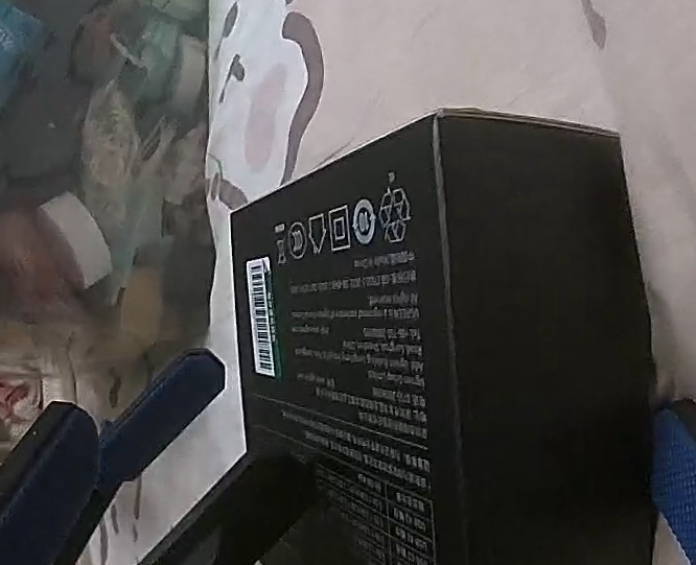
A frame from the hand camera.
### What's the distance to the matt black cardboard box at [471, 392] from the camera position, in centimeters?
Approximately 8.4 centimeters.

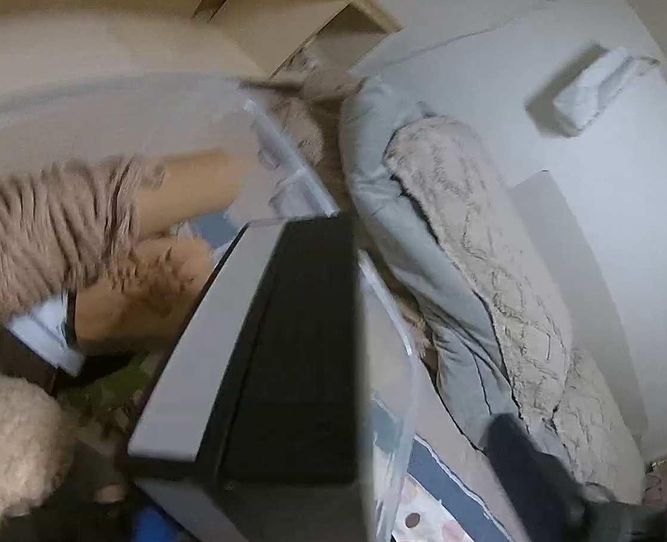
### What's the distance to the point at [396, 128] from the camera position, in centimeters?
Approximately 61.9 centimeters.

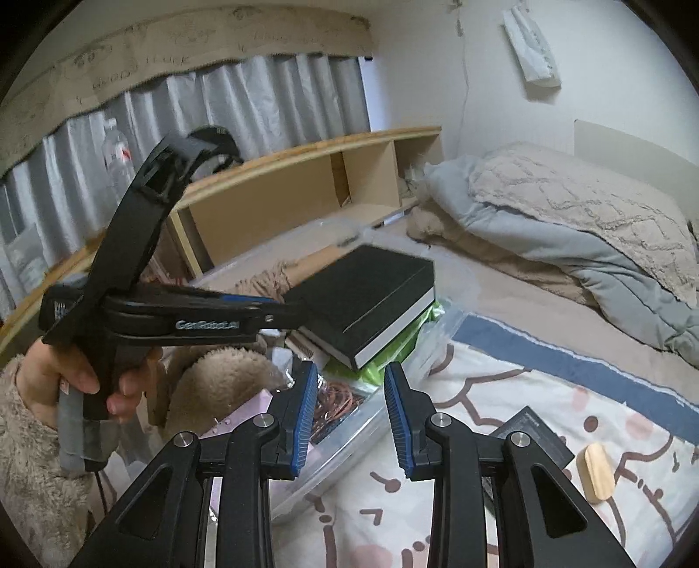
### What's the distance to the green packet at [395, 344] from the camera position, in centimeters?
Approximately 24.0 centimeters.

